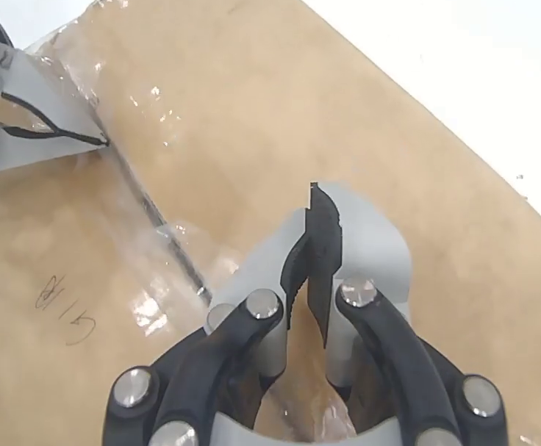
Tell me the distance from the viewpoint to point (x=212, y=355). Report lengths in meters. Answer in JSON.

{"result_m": 0.075}

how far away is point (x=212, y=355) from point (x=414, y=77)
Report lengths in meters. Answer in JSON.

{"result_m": 0.324}

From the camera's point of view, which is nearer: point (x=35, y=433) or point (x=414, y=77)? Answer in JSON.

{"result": "point (x=35, y=433)"}

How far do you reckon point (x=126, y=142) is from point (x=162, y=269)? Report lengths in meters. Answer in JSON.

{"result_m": 0.066}

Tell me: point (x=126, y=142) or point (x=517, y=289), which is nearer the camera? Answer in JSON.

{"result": "point (x=517, y=289)"}

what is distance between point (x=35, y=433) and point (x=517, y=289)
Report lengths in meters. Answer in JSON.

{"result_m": 0.204}

